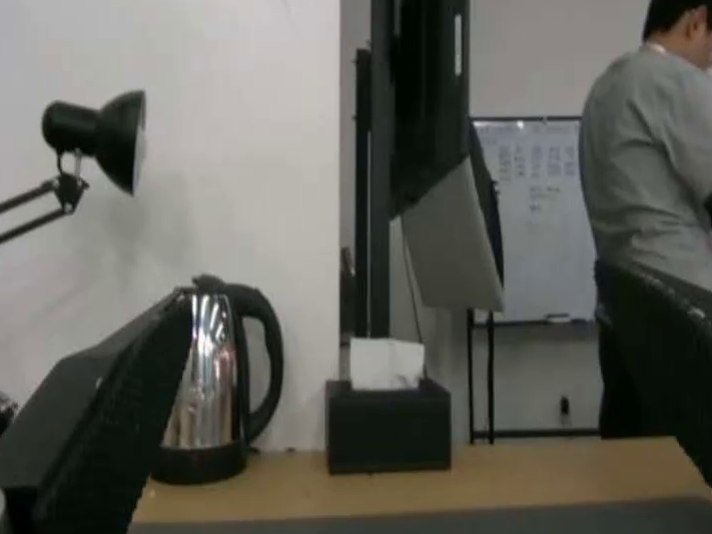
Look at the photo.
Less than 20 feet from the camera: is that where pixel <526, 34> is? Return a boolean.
true
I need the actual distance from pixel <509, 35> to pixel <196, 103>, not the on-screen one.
9.0 feet
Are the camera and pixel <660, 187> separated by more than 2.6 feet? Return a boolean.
true
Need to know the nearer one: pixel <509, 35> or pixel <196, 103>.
pixel <196, 103>
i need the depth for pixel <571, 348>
9.9 feet
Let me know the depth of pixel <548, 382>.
9.9 feet
